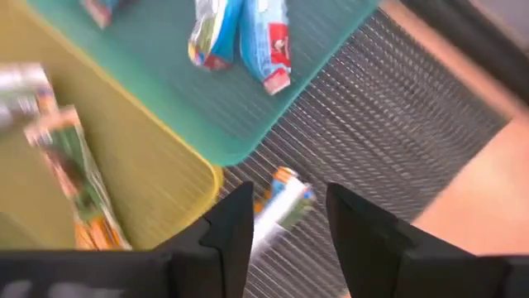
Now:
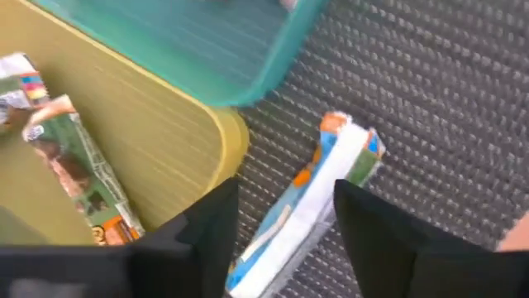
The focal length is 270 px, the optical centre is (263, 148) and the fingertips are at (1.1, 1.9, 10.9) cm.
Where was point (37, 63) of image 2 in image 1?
[51, 78]
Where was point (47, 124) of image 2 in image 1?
[55, 132]
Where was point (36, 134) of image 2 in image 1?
[43, 138]
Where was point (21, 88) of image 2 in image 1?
[36, 96]
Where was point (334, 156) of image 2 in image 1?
[281, 197]
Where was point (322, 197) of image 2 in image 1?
[269, 225]
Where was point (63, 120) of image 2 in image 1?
[69, 131]
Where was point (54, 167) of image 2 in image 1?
[56, 168]
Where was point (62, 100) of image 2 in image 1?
[70, 114]
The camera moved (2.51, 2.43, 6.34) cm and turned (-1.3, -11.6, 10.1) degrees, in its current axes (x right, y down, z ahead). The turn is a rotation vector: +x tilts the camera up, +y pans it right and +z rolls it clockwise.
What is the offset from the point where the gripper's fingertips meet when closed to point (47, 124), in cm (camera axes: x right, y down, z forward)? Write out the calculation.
Same point in image 1: (55, 132)
Lens distortion: small
Corrected for the turn = (55, 132) rotated by (1.3, 11.6, -10.1) degrees = (131, 156)
Parallax in x = 131 - 47 = 84 px
Pixels from centre = 131 - 263 = -132 px
Depth = (focal length · move right - pixels from centre · move ahead) / parallax = (270 · 2.51 - (-132) · 6.34) / 84 = (677.7 - (-836.88)) / 84 = 1514.58 / 84 = 18.0 cm
Right of the camera ≈ -14.6 cm
Down from the camera ≈ -1.6 cm
Offset = (right, down, depth) - fingertips = (-14.6, -1.6, 18.0) - (1.1, 1.9, 10.9) = (-15.7, -3.5, 7.1) cm
Between the fingers? no
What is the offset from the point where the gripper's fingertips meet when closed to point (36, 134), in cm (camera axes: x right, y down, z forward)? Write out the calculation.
Same point in image 1: (43, 138)
Lens distortion: small
Corrected for the turn = (43, 138) rotated by (1.3, 11.6, -10.1) degrees = (123, 163)
Parallax in x = 123 - 36 = 87 px
Pixels from centre = 123 - 263 = -140 px
Depth = (focal length · move right - pixels from centre · move ahead) / parallax = (270 · 2.51 - (-140) · 6.34) / 87 = (677.7 - (-887.6)) / 87 = 1565.3 / 87 = 18.0 cm
Right of the camera ≈ -15.3 cm
Down from the camera ≈ -1.0 cm
Offset = (right, down, depth) - fingertips = (-15.3, -1.0, 18.0) - (1.1, 1.9, 10.9) = (-16.4, -2.9, 7.1) cm
Between the fingers? no
